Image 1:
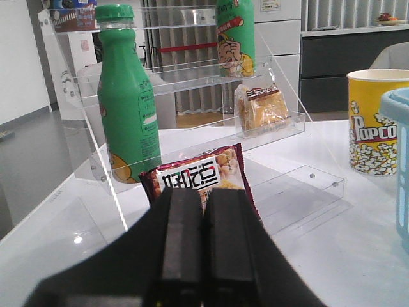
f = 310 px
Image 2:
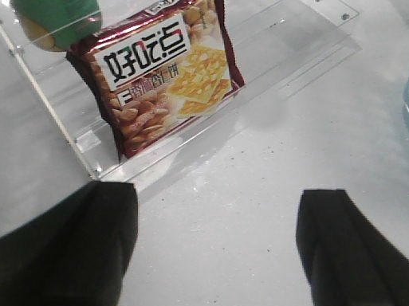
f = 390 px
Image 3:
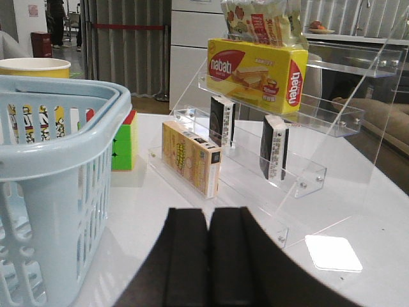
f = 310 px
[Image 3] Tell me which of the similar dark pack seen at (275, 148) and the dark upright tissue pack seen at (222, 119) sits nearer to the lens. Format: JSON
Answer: {"result": "similar dark pack"}
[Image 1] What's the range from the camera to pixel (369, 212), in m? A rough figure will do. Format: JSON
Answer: {"result_m": 0.47}
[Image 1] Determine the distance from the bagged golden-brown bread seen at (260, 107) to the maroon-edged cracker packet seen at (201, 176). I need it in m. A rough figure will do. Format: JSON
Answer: {"result_m": 0.18}
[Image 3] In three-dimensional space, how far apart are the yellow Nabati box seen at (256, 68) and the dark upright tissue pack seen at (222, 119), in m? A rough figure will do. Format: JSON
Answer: {"result_m": 0.09}
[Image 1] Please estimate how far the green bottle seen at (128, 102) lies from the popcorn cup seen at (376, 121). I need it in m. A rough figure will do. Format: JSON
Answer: {"result_m": 0.42}
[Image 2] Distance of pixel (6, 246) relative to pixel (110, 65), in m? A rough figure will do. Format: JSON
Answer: {"result_m": 0.25}
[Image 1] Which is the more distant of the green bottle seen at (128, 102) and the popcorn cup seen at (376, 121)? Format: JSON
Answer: {"result": "popcorn cup"}
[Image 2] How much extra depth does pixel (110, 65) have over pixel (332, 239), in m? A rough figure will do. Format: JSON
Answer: {"result_m": 0.22}
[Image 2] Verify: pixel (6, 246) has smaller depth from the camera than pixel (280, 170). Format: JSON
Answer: {"result": true}
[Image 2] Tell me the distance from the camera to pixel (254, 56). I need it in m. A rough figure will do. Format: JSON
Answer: {"result_m": 0.46}
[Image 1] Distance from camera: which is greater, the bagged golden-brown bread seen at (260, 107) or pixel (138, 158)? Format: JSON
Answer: {"result": "bagged golden-brown bread seen at (260, 107)"}
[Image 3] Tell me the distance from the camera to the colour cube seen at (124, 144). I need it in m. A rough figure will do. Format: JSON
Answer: {"result_m": 0.56}
